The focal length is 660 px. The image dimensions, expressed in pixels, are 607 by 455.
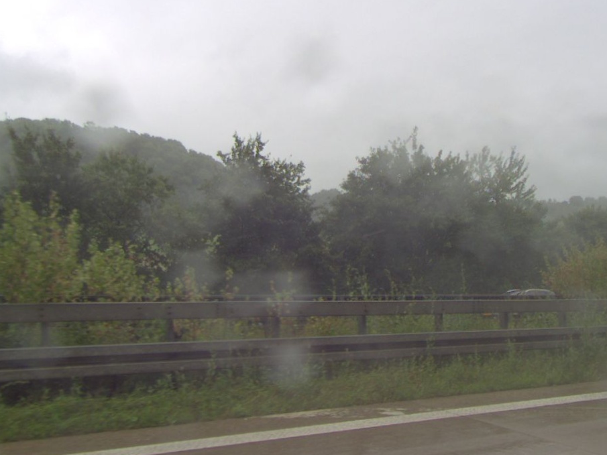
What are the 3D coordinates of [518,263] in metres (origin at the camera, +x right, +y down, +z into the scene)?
(14.52, 2.33, 44.63)

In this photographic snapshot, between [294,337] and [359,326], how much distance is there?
1.11 m

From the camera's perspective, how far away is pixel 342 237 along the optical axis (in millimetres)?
38941

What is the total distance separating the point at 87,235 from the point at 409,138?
21.5 m

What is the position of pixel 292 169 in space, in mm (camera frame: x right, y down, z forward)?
(-594, -2911, 34884)

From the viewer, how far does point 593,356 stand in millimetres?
10151

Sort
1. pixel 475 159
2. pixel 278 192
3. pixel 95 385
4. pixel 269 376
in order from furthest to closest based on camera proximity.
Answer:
1. pixel 475 159
2. pixel 278 192
3. pixel 269 376
4. pixel 95 385

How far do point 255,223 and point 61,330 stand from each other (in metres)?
26.8

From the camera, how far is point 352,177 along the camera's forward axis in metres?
39.2

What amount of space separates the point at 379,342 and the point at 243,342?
6.35 feet

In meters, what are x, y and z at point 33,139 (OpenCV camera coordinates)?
(-11.71, -3.65, 28.84)

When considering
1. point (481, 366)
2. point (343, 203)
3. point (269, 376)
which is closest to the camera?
point (269, 376)

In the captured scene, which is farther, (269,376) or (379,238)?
(379,238)

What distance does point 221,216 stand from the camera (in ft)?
108

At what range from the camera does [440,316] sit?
9.26 meters

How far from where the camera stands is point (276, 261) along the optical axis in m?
34.0

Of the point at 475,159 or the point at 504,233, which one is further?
the point at 475,159

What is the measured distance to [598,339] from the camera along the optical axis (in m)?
10.3

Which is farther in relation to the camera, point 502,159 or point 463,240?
point 502,159

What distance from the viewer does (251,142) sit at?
36201 millimetres

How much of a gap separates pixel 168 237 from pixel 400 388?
23.9 metres

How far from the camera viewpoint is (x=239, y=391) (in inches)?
282

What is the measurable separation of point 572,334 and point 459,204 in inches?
1258
